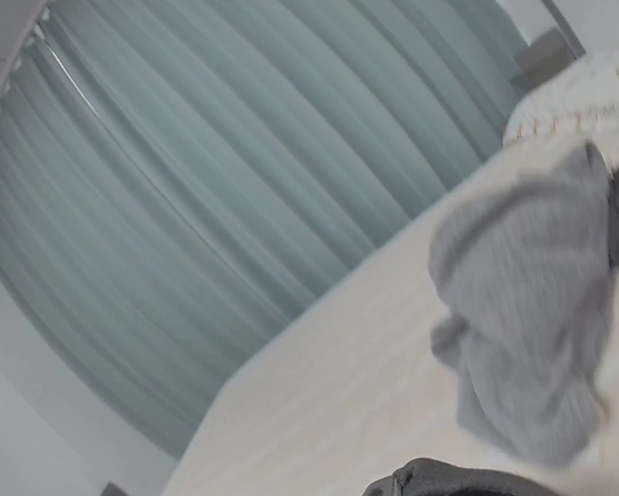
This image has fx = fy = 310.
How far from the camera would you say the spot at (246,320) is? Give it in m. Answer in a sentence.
I'd say 1.61 meters.
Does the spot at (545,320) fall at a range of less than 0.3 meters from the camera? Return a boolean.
true
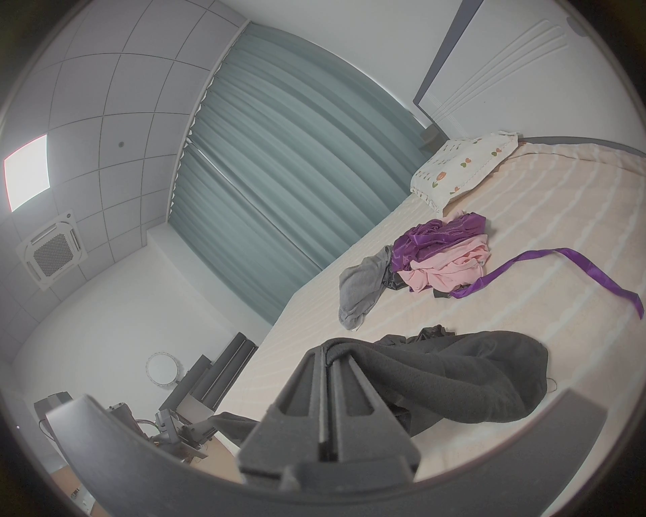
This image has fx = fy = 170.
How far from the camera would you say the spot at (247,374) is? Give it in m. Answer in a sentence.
I'd say 0.96 meters.
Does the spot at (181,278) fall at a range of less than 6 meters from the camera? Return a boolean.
true
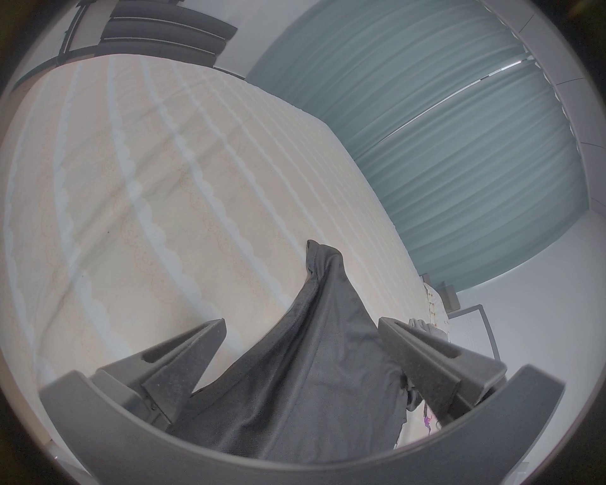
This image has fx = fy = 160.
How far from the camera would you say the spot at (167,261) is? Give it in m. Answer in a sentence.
I'd say 0.12 meters.
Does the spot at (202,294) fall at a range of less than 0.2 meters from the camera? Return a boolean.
true
